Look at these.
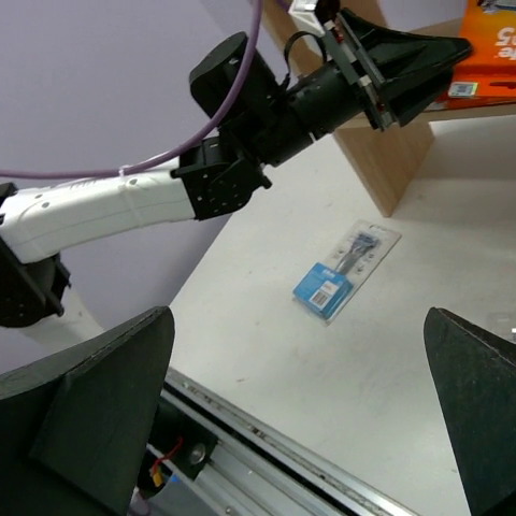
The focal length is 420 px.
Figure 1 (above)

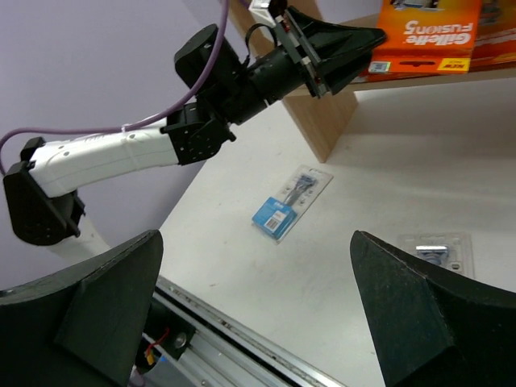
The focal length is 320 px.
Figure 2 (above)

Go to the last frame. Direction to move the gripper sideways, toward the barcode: right.
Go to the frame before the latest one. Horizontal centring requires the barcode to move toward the left.
